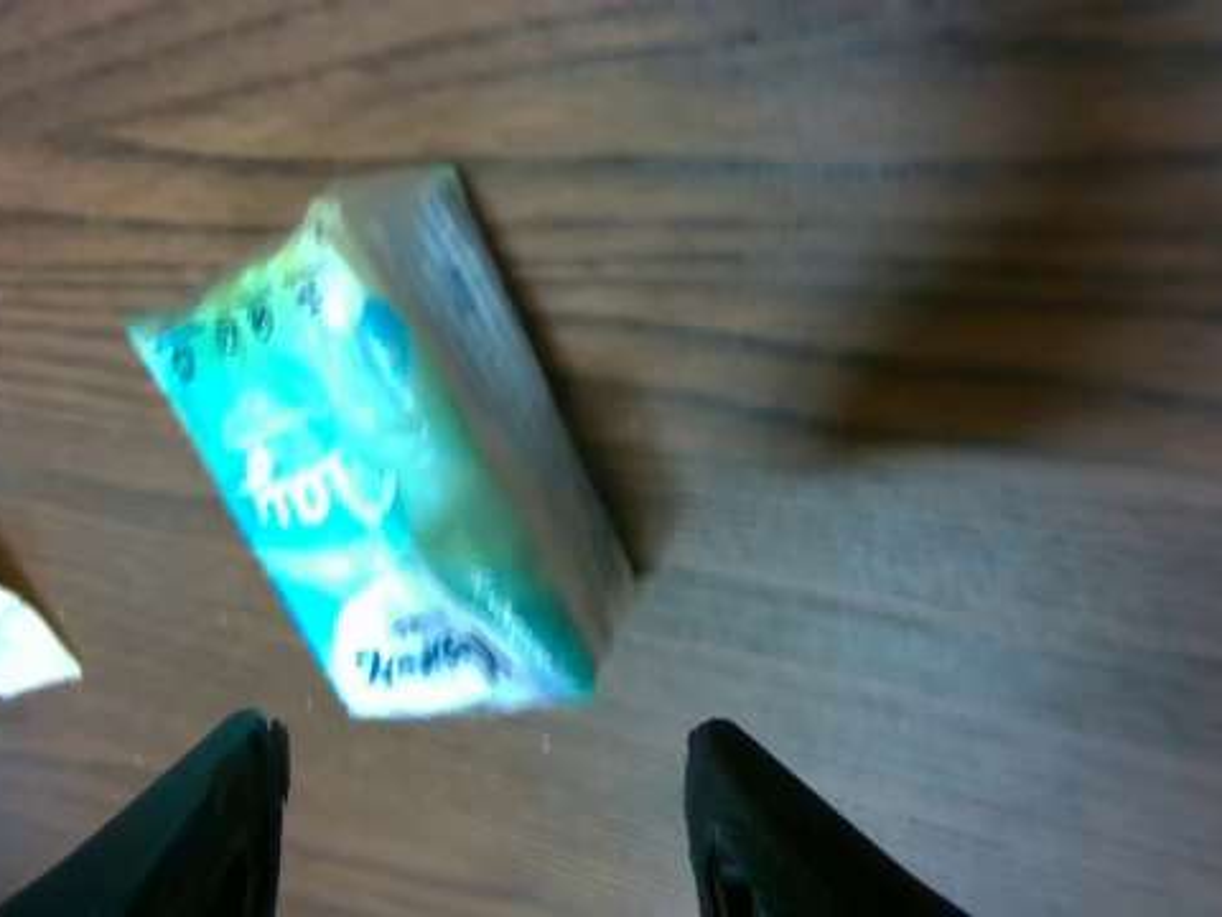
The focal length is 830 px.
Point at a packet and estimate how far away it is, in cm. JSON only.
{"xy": [398, 459], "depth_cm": 10.4}
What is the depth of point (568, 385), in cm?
12.3
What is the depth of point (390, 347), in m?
0.099
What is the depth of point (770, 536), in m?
0.119
